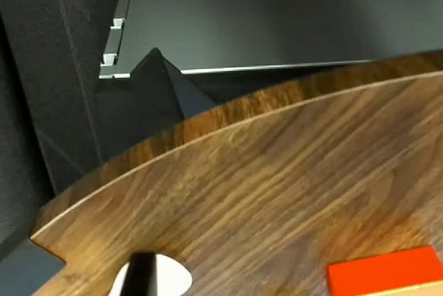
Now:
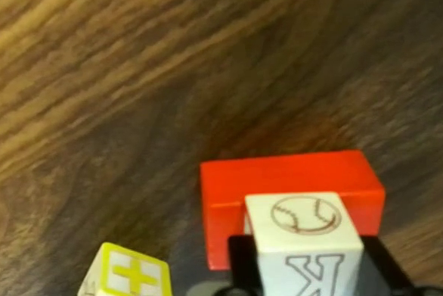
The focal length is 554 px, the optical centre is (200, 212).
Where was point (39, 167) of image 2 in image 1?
[230, 292]
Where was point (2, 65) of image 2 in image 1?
[205, 248]
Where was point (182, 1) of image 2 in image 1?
[303, 198]
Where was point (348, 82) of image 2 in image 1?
[413, 213]
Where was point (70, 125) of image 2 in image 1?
[246, 268]
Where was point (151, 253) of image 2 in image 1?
out of view
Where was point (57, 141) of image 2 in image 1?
[239, 277]
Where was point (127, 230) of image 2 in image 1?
out of view
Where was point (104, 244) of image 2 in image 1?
out of view
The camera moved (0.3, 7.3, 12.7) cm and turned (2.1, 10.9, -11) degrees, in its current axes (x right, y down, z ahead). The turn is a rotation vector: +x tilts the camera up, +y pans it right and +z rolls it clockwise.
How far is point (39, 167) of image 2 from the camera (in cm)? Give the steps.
In image 1: (230, 292)
Lens distortion: small
With the camera's turn undone = (230, 292) rotated by (-2.1, -10.9, 11) degrees = (106, 308)
Shift in y = 308 - 167 = 141 px
Pixels from centre = 308 - 212 = 96 px
Depth = (focal length * move down - pixels from centre * move ahead) / shift = (554 * 7.3 - 96 * 12.7) / 141 = (4044.2 - 1219.2) / 141 = 2825 / 141 = 20.0 cm
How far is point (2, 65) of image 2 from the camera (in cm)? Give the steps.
In image 1: (205, 248)
Lens distortion: small
With the camera's turn undone = (205, 248) rotated by (-2.1, -10.9, 11) degrees = (90, 259)
Shift in y = 259 - 65 = 194 px
Pixels from centre = 259 - 212 = 47 px
Depth = (focal length * move down - pixels from centre * move ahead) / shift = (554 * 7.3 - 47 * 12.7) / 194 = (4044.2 - 596.9) / 194 = 3447.3 / 194 = 17.8 cm
